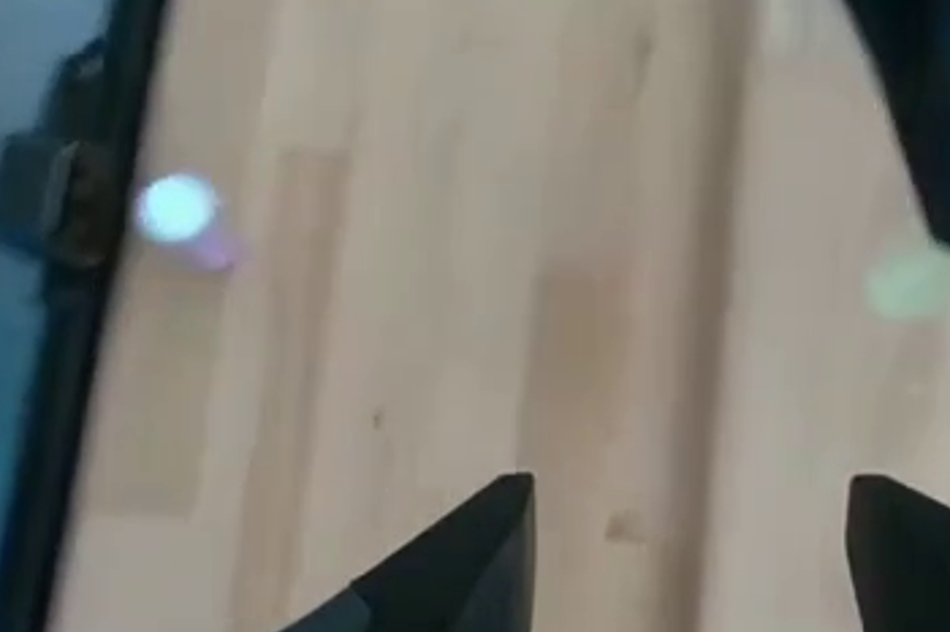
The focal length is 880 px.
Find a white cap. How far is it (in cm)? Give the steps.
Position in the image: (177, 202)
Opposite edges: (137, 208), (218, 208)
Apparent size = 218 - 137 = 81 px
Physical size ~ 3.1 cm
Depth = focal length * physical size / apparent size = 880 * 3.1 / 81 = 33.7 cm
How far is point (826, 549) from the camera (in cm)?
38.7
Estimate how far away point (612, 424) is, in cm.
42.6
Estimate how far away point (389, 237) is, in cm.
42.4
